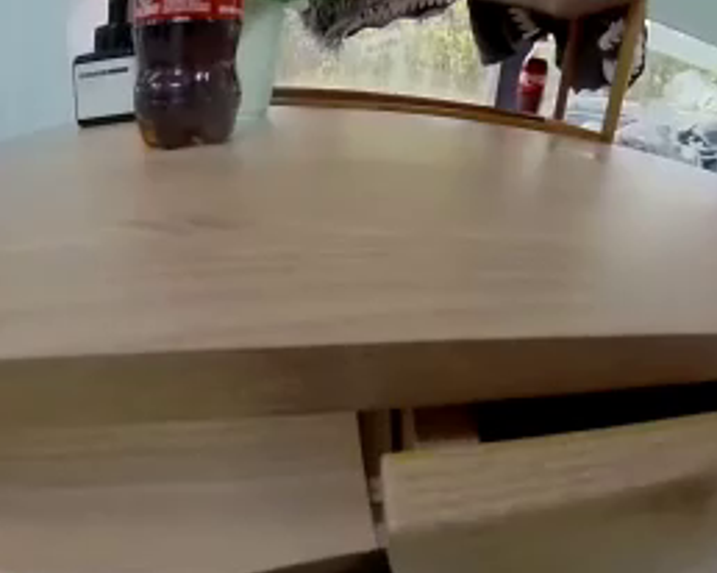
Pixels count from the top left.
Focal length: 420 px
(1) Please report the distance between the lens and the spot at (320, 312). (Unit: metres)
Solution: The spot at (320, 312) sits about 0.084 metres away.
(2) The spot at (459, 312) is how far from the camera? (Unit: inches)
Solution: I'd estimate 3.2 inches.
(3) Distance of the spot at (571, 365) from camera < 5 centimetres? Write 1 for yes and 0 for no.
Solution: 0
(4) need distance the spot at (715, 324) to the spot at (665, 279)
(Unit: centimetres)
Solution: It comes to 2.5 centimetres.
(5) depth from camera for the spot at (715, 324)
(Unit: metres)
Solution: 0.074 metres from the camera.
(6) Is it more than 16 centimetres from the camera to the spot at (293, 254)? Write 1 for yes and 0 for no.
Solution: 0
